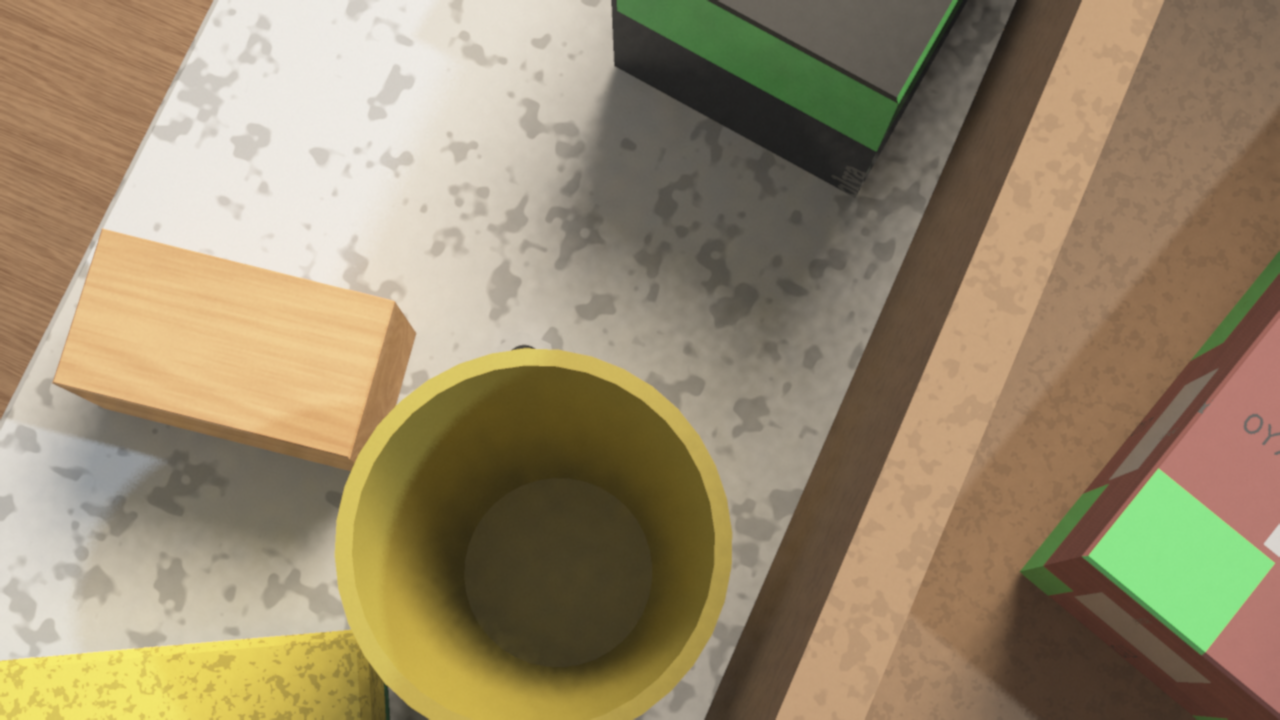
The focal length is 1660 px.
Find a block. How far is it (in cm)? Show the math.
Position in the image: (234, 350)
Edge pixels: (214, 436), (257, 267)
Size in pixels = √((257 − 214)² + (436 − 267)²) = 174 px
True size ≈ 3.7 cm
Depth = focal length × true size / size in pixels = 1660 × 3.7 / 174 = 35.3 cm
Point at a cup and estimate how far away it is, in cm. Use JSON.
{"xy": [533, 542], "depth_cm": 37.1}
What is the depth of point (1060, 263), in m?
0.384
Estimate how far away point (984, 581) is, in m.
0.370
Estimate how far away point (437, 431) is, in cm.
30.6
